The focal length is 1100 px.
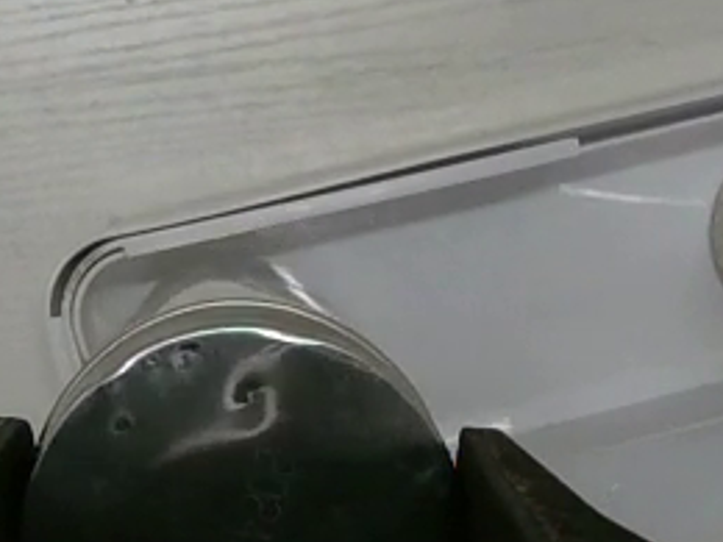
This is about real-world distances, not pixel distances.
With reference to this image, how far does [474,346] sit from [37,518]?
0.705 feet

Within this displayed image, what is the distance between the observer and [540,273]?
0.32 m

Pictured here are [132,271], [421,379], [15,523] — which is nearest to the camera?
[15,523]

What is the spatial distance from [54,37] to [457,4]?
11.4 centimetres

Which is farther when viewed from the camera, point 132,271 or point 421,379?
point 421,379

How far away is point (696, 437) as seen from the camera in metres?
0.33

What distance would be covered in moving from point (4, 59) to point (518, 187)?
0.489 ft

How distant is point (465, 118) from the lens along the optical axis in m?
0.32

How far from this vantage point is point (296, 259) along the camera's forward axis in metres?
0.31

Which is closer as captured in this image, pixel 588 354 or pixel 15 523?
pixel 15 523

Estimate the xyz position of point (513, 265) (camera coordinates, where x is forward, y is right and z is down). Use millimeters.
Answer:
(319, 43, -1)

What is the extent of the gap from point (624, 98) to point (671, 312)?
6.4 cm

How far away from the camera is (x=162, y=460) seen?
12.4cm

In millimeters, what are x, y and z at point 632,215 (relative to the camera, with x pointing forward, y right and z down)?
(323, 78, -16)

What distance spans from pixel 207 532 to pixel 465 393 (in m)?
0.20

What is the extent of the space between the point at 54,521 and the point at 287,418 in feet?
0.10

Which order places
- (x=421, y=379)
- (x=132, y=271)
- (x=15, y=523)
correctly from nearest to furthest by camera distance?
(x=15, y=523) < (x=132, y=271) < (x=421, y=379)

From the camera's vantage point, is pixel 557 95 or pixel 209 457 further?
pixel 557 95

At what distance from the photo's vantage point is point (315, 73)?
1.028ft

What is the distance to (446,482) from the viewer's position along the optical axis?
0.12 metres

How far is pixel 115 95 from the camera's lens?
305 mm

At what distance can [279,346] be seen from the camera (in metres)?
0.13

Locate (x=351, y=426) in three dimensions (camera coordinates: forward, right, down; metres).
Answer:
(0.128, -0.001, 0.018)
